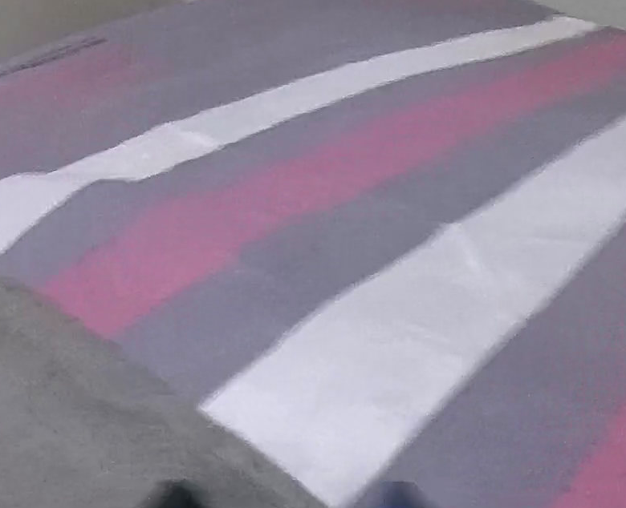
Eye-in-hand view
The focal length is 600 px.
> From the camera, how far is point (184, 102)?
Approximately 0.406 meters.
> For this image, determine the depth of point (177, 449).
Approximately 0.146 meters.
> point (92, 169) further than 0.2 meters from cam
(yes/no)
Yes.
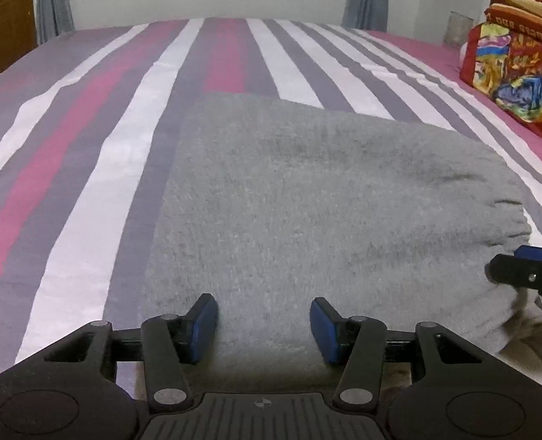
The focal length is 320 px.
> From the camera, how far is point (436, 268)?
Approximately 0.166 meters.
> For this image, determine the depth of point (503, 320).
Approximately 0.145 meters.
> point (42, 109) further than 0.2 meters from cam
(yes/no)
Yes.
